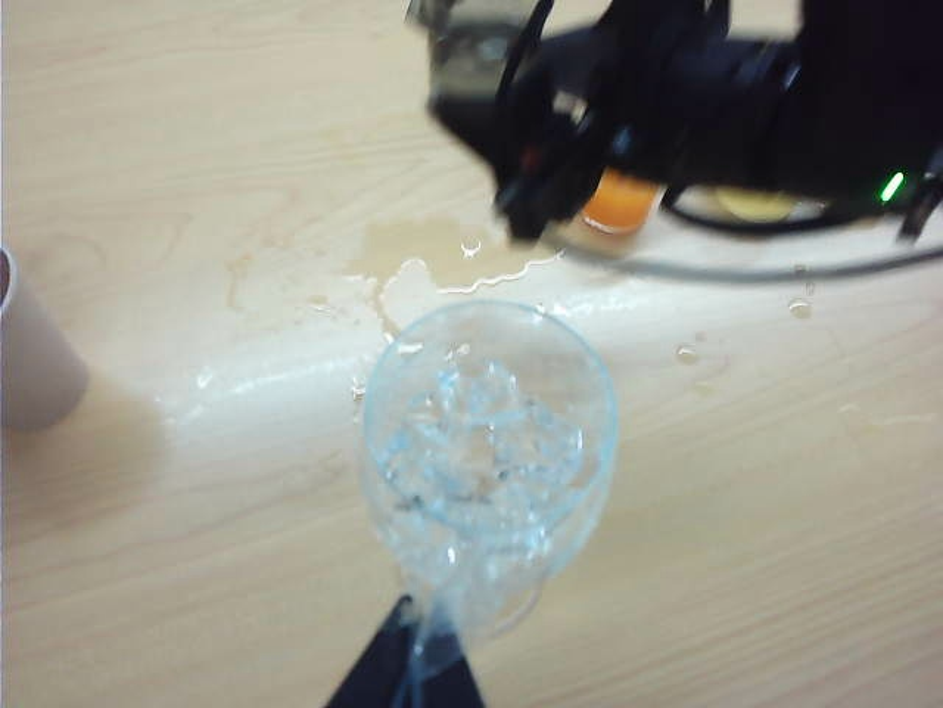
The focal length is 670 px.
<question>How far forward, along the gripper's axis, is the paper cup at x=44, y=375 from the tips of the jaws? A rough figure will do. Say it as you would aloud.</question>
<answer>Twenty-three centimetres</answer>
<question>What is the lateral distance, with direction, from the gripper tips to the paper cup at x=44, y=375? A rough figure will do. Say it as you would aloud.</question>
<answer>Left twenty-two centimetres</answer>
